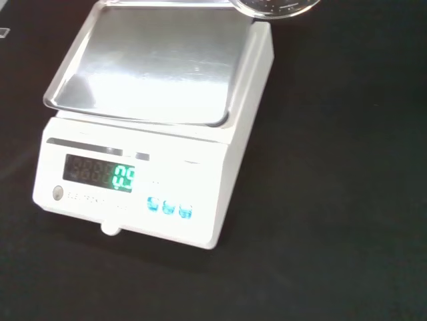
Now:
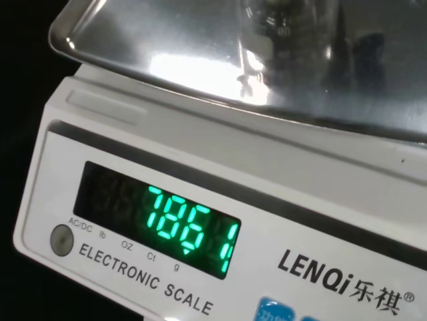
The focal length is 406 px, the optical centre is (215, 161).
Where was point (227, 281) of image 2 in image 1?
[132, 193]
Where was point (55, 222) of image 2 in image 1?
[54, 185]
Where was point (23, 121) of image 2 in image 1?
[27, 146]
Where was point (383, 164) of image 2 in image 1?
[189, 135]
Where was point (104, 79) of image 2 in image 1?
[71, 116]
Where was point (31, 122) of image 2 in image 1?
[31, 146]
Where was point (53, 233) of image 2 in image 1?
[53, 190]
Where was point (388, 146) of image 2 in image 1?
[191, 129]
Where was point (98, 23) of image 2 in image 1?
[65, 91]
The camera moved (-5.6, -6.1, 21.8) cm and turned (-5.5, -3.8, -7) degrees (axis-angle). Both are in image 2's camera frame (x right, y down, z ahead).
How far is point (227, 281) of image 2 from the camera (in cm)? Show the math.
Same point in image 1: (132, 193)
Lens distortion: small
With the camera's turn undone = (132, 193) rotated by (5.5, 3.8, 7) degrees = (159, 145)
Parallax in y = 145 - 281 = -136 px
Pixels from centre = 145 - 161 = -16 px
Depth = (focal length · move down - pixels from centre · move ahead) / parallax = (406 · (-6.1) - (-16) · 21.8) / (-136) = (-2476.6 - (-348.8)) / (-136) = -2127.8 / (-136) = 15.6 cm
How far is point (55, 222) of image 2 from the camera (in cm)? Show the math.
Same point in image 1: (54, 185)
Lens distortion: small
With the camera's turn undone = (54, 185) rotated by (5.5, 3.8, 7) degrees = (85, 128)
Parallax in y = 128 - 222 = -94 px
Pixels from centre = 128 - 161 = -33 px
Depth = (focal length · move down - pixels from centre · move ahead) / parallax = (406 · (-6.1) - (-33) · 21.8) / (-94) = (-2476.6 - (-719.4)) / (-94) = -1757.2 / (-94) = 18.7 cm
